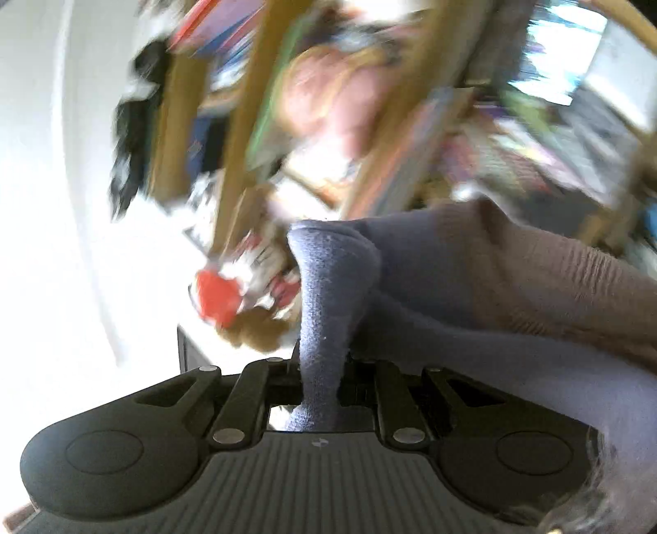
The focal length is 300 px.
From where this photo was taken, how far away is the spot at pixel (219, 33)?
Roughly 49.2cm.

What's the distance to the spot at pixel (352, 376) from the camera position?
Looks like 9.5cm.

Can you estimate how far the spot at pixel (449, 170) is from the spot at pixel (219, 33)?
~56.1cm

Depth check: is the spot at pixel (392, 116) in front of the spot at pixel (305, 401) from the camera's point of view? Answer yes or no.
No

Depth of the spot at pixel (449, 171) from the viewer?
Around 39.0cm.

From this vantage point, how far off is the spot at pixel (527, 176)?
Somewhere near 29.6cm.

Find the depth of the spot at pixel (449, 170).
The depth is 38.9cm.

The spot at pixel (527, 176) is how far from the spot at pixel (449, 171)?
Best guess: 12.0cm.

